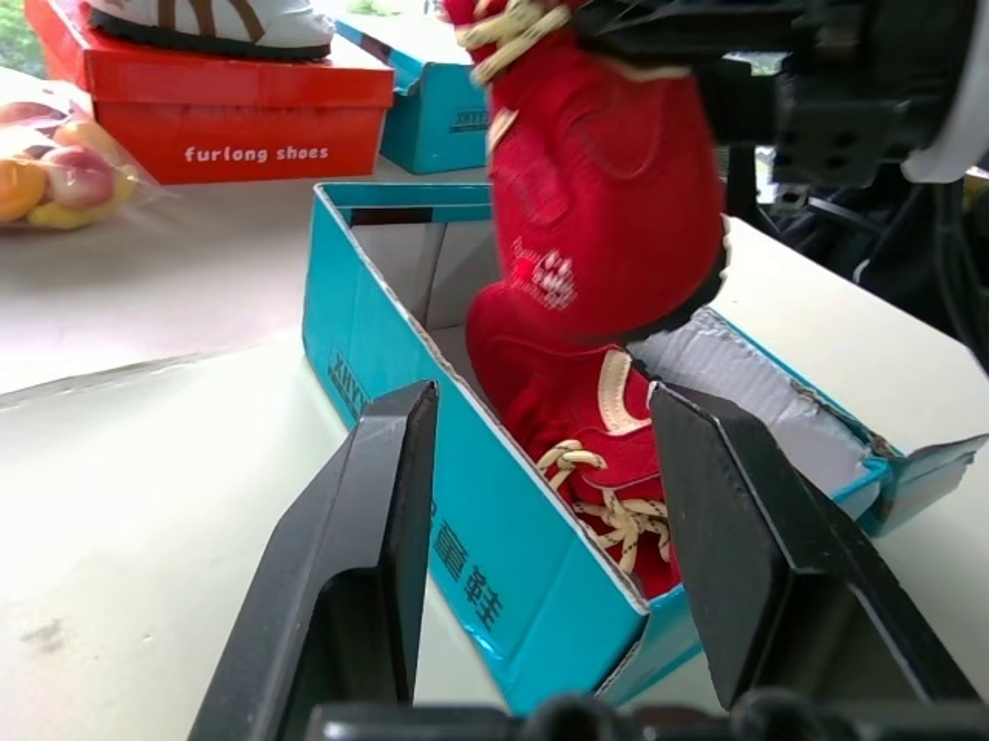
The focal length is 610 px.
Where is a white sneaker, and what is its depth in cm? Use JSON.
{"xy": [217, 23], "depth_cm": 38.7}
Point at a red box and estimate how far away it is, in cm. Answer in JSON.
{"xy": [234, 118], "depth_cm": 41.2}
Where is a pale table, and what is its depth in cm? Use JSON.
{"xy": [139, 510], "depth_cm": 21.9}
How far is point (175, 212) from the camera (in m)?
0.392
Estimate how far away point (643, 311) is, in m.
0.168
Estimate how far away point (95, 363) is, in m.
0.272
